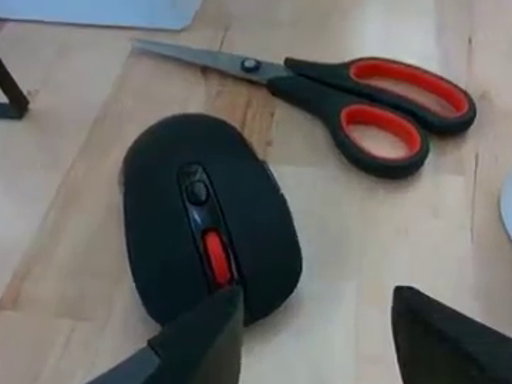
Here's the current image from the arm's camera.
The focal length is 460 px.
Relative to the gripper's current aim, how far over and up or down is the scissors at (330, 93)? right by 1.7 cm, then up by 3.9 cm
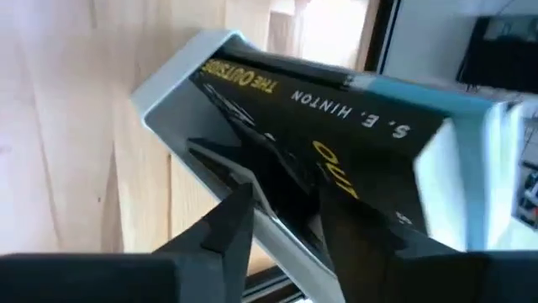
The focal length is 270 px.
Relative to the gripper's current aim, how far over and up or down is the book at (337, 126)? right by 1.0 cm, then up by 3.5 cm
